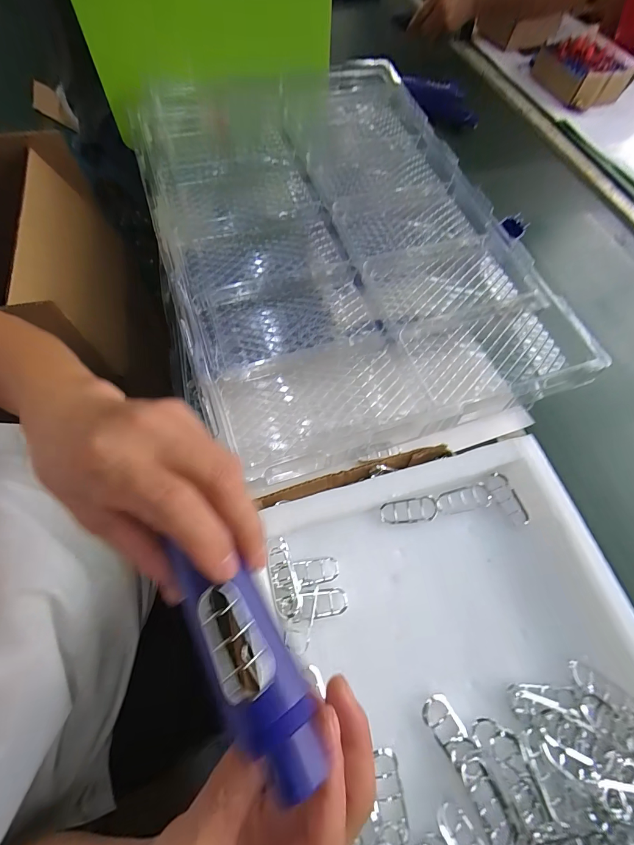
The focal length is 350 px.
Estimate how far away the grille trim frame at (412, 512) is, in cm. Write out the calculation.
Edge pixels: (380, 516), (437, 507)
Real size ≈ 5.2 cm
Size in the image = sqrt((437 - 380)^2 + (516 - 507)^2) = 58 px
Depth = focal length * real size / size in the image = 350 * 5.2 / 58 = 31.4 cm
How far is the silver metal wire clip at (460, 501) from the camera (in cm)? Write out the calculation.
Edge pixels: (436, 507), (491, 495)
Real size ≈ 5.1 cm
Size in the image = sqrt((491 - 436)^2 + (507 - 495)^2) = 56 px
Depth = focal length * real size / size in the image = 350 * 5.1 / 56 = 31.9 cm
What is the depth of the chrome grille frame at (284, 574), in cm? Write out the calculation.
Edge pixels: (277, 537), (293, 622)
Real size ≈ 6.9 cm
Size in the image = sqrt((293 - 277)^2 + (622 - 537)^2) = 86 px
Depth = focal length * real size / size in the image = 350 * 6.9 / 86 = 28.1 cm
